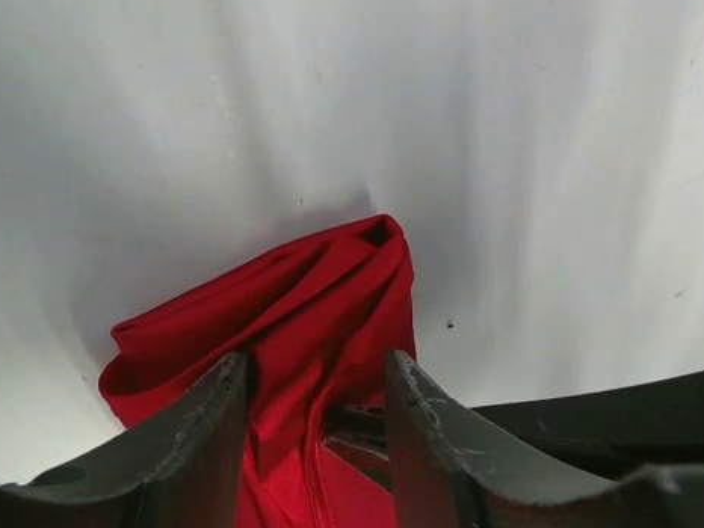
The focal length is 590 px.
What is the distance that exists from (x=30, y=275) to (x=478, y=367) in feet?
0.578

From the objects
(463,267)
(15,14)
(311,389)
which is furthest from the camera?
(463,267)

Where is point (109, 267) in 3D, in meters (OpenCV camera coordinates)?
(-0.061, 0.001, 0.144)

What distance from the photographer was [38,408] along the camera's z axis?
149 mm

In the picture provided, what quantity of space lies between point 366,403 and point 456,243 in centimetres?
6.5

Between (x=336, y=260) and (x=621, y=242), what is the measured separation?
0.159 meters

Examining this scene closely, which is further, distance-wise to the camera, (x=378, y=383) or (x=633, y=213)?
(x=633, y=213)

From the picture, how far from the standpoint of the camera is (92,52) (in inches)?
4.91

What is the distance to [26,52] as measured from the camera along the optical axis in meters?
0.118

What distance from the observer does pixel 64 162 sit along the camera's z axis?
0.129m

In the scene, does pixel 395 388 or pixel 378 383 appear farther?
pixel 378 383

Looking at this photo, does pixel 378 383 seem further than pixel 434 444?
Yes

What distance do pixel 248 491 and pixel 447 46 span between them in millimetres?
151

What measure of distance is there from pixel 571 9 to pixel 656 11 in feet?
0.149

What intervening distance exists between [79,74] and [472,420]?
106mm

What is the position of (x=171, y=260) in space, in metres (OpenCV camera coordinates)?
(-0.048, -0.001, 0.153)

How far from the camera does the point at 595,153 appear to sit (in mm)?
235

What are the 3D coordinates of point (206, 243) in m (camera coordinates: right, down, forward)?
(-0.039, -0.006, 0.157)

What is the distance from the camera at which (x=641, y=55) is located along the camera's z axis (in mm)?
226

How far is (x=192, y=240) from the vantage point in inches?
6.08

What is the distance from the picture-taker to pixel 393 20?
16.3cm

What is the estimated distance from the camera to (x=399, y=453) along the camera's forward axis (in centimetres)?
11.5

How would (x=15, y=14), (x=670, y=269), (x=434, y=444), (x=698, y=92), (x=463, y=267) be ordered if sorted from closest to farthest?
(x=434, y=444) → (x=15, y=14) → (x=463, y=267) → (x=698, y=92) → (x=670, y=269)
